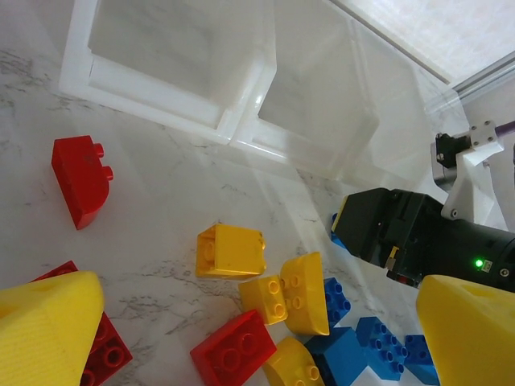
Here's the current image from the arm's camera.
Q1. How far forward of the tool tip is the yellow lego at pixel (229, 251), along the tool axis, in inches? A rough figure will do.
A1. 4

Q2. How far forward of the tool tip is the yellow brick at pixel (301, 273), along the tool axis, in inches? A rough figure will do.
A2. 5

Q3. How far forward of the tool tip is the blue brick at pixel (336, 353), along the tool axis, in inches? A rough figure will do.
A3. 3

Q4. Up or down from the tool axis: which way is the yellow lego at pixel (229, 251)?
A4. down

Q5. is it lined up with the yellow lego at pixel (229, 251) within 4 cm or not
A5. no

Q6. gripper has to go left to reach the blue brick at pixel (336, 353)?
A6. no

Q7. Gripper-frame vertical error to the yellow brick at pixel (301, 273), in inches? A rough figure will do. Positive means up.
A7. -4

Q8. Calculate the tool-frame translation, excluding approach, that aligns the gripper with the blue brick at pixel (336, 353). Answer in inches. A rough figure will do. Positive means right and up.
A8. [2, -6]

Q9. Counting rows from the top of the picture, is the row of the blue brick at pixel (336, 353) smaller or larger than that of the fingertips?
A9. larger

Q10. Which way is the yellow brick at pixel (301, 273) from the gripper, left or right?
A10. right

